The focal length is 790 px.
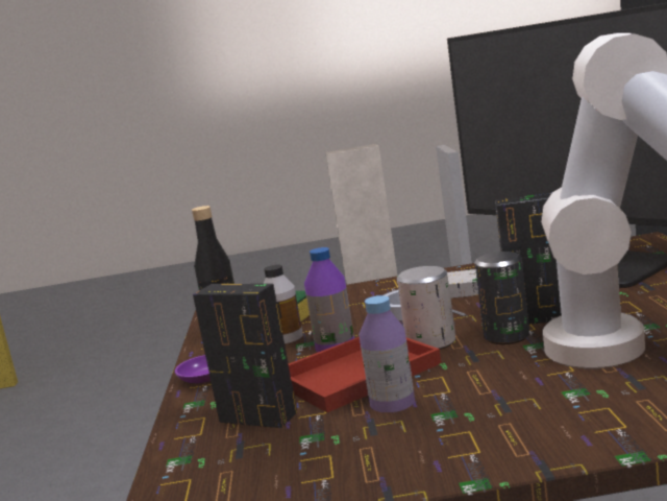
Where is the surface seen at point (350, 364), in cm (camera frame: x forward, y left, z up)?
(114.5, -2.5, -16.5)

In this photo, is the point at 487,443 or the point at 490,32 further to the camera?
the point at 490,32

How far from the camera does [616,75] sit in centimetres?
92.3

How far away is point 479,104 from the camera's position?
149.8cm

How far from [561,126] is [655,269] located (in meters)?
0.288

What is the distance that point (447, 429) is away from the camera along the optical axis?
91.8cm

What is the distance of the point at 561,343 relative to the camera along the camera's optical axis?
102.7 centimetres

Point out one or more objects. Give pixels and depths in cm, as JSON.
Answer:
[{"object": "can", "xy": [502, 297], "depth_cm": 111.3}, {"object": "box", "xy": [533, 252], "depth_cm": 116.6}, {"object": "bottle", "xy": [386, 358], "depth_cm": 96.6}]

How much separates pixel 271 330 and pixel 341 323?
24.2 cm

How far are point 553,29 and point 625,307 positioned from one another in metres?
0.481

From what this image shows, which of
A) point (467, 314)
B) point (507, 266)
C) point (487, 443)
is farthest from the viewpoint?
point (467, 314)

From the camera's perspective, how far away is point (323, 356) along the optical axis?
1159 millimetres

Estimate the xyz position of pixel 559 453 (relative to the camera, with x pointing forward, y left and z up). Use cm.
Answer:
(83.0, -23.6, -21.2)

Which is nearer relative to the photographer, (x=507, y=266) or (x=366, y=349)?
(x=366, y=349)

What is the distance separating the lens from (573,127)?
1.359 m

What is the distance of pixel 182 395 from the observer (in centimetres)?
114.2

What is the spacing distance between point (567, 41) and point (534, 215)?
1.169ft

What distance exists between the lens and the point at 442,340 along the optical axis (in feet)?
3.772
